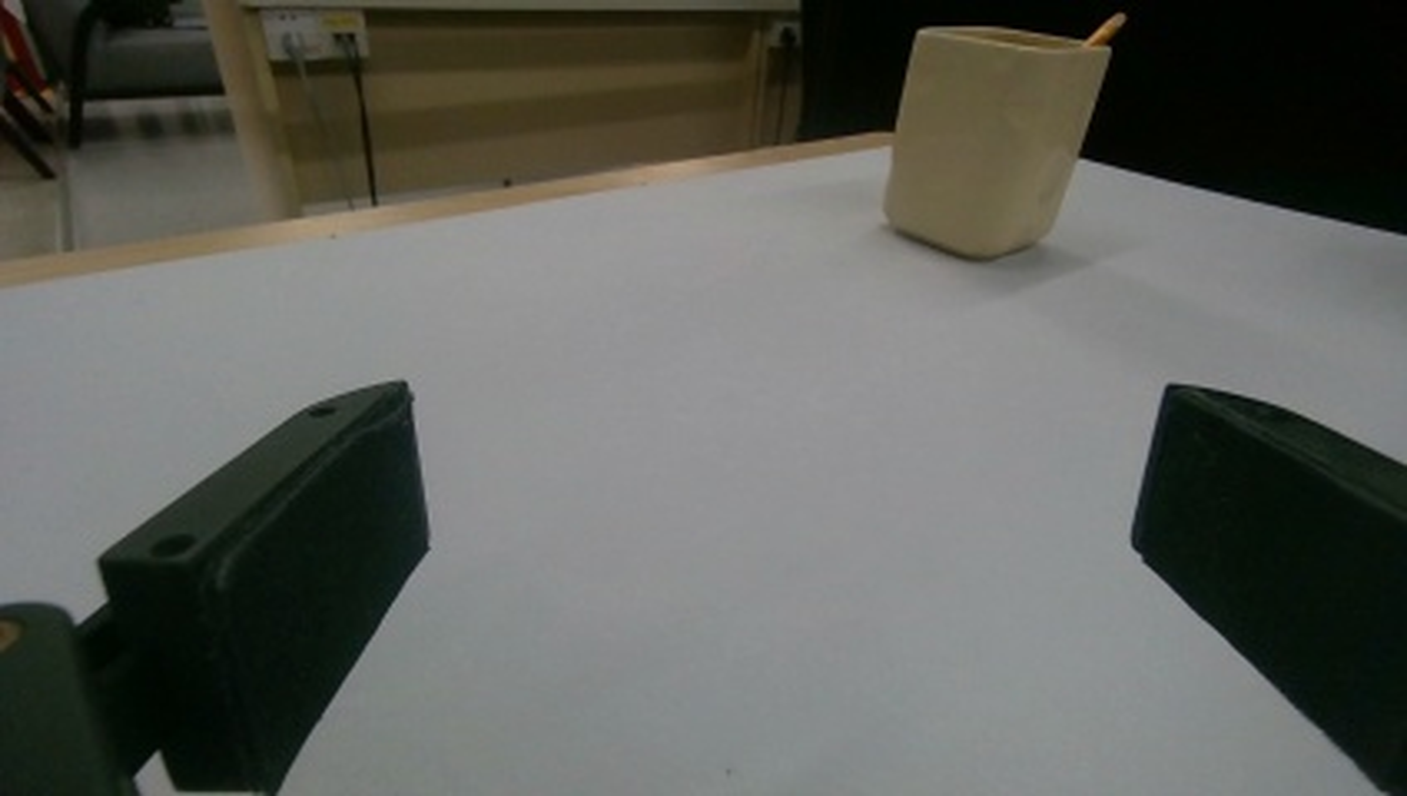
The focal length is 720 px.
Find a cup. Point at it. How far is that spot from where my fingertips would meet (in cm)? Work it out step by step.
Where the fingertips would meet: pixel (767, 411), depth ≈ 11.2 cm
Cup: pixel (993, 137), depth ≈ 37.1 cm
Forward = object depth − fingertip depth = 37.1 − 11.2 = 25.9 cm
Right of the fingertips ≈ 14.0 cm
Down from the fingertips ≈ -13.7 cm
Straight-line distance = √(forward² + right² + down²) = √(25.9² + 14.0² + (-13.7)²) = 32.5 cm
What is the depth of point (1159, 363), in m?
0.322
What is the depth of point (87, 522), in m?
0.198
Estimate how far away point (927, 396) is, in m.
0.284
